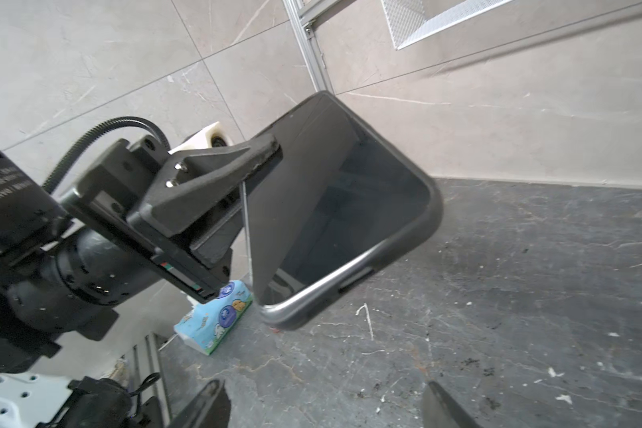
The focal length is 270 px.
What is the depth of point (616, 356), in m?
0.264
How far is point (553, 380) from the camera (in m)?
0.269
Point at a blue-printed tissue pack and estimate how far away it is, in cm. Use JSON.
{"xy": [206, 324], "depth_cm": 49.6}
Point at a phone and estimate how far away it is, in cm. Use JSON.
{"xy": [344, 225], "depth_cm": 9.7}
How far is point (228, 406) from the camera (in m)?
0.096
